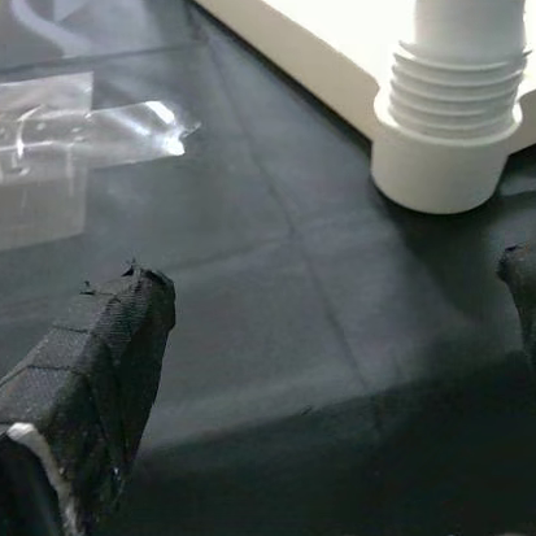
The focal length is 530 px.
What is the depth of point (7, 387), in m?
0.065
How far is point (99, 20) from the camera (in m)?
0.365
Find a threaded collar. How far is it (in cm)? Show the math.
Position in the image: (458, 82)
Edges: (384, 87), (515, 99)
Apparent span = √((515 - 384)² + (99 - 87)²) = 132 px
Real span ≈ 4.7 cm
Distance = focal length × real span / apparent span = 530 × 4.7 / 132 = 18.9 cm
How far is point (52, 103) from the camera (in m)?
0.279
